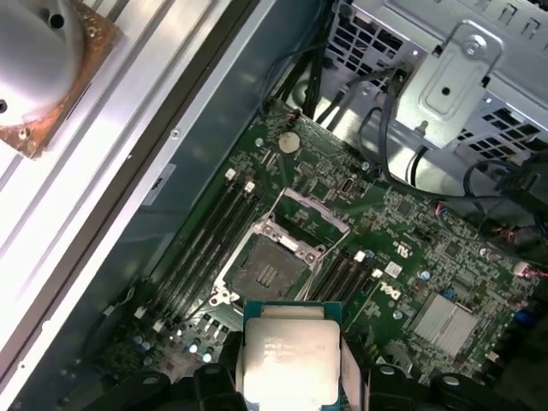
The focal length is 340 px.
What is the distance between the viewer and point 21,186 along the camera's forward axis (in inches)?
13.58

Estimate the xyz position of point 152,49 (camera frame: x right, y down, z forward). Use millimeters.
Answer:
(-123, -165, 344)

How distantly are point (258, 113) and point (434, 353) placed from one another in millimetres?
277

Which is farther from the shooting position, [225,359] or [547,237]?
[547,237]

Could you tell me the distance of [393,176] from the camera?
31.3cm

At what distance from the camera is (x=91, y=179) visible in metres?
0.34

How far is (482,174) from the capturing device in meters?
0.33

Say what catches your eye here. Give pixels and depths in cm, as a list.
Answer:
- motherboard socket [267, 272]: 31.4 cm

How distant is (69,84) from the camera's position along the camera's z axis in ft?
1.09

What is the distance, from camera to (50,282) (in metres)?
0.17

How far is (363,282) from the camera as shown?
309mm

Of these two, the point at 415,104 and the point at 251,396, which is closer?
the point at 251,396

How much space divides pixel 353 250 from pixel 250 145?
13.4 centimetres

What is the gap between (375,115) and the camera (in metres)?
0.33

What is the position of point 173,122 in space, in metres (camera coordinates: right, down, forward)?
(-0.049, -0.043, 0.167)

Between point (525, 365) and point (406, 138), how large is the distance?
22.7cm

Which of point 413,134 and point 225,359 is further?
point 413,134

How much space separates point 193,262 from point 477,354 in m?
0.28
